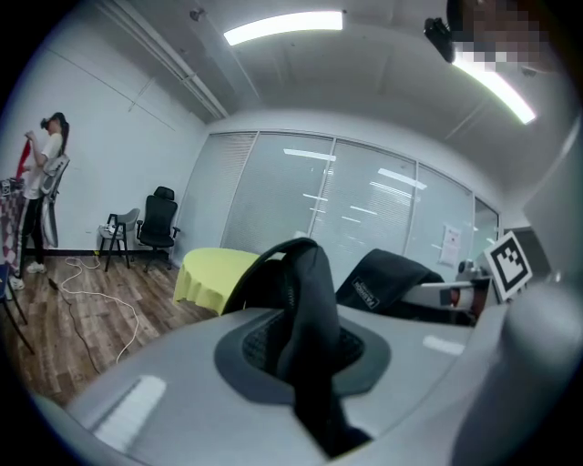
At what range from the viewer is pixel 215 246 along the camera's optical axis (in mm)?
1732

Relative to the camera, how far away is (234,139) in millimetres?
1838

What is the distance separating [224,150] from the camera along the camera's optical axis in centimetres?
185.4

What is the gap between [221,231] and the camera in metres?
1.727

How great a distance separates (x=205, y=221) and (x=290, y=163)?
4.735 feet

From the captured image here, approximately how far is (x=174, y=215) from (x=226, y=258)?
1765mm

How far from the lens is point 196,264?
0.717 metres

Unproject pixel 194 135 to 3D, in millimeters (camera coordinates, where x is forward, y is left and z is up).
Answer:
(1844, 1777, 1759)

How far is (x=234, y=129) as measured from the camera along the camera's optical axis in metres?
1.837

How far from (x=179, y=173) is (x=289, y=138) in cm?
190.2

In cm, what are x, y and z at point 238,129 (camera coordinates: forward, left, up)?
(182.6, 88.9, 166.7)

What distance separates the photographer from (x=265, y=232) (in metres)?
1.611

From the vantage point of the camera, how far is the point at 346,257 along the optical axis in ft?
4.657

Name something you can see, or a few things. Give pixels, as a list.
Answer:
- strap (308,292)

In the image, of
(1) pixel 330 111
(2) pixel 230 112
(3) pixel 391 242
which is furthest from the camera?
(2) pixel 230 112

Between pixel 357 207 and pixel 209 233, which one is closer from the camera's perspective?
pixel 357 207

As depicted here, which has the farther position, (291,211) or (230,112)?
(230,112)

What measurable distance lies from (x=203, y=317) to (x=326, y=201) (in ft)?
5.948
